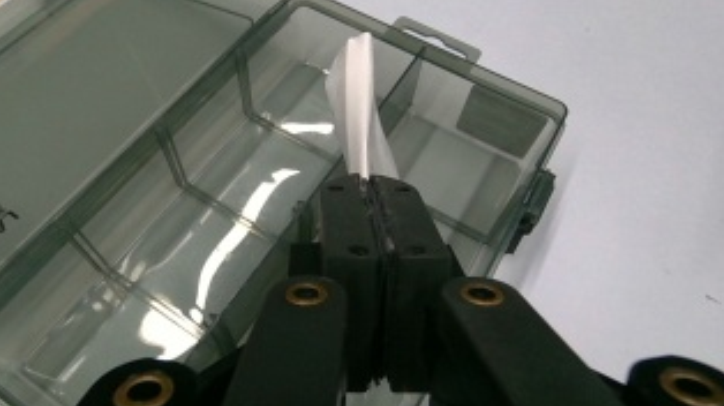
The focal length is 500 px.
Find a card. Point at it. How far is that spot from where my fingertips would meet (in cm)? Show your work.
Where the fingertips would meet: at (376, 228), depth ≈ 11.2 cm
Card: at (360, 116), depth ≈ 11.8 cm
Ahead = object depth − fingertip depth = 11.8 − 11.2 = 0.6 cm
Right of the fingertips ≈ -0.3 cm
Down from the fingertips ≈ -2.6 cm
Total distance = √(ahead² + right² + down²) = √(0.6² + (-0.3)² + (-2.6)²) = 2.7 cm
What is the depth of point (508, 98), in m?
0.21
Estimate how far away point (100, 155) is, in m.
0.22
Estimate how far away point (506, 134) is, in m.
0.22
